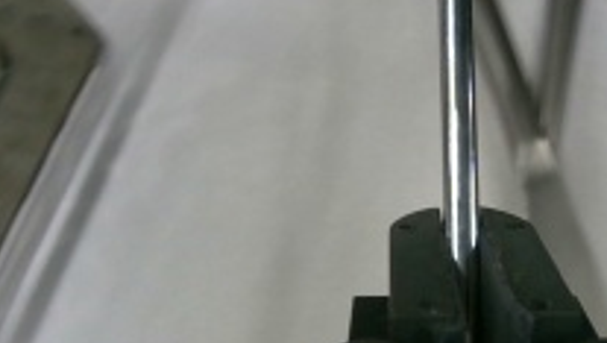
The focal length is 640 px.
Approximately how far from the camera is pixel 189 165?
21.5cm

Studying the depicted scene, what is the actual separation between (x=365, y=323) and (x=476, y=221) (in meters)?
0.024

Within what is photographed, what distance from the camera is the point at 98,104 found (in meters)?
0.235

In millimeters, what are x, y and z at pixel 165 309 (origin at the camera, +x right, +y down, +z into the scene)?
(-40, 41, 195)

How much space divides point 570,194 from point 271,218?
0.090 m

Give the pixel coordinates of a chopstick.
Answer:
(455, 42)

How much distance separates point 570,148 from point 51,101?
16.7 cm

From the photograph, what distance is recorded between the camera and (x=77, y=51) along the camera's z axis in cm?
23.2

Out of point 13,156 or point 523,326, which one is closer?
point 523,326

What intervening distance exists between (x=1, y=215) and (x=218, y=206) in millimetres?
67

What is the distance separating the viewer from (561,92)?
19.1 cm

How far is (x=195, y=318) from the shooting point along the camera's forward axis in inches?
7.52

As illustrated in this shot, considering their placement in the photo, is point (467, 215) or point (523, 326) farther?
point (467, 215)

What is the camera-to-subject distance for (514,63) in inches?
7.62

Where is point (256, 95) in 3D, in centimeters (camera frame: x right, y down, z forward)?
(-1.5, -2.5, 22.1)

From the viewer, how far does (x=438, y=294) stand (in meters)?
0.080

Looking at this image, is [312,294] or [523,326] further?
[312,294]

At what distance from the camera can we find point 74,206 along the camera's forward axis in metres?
0.219
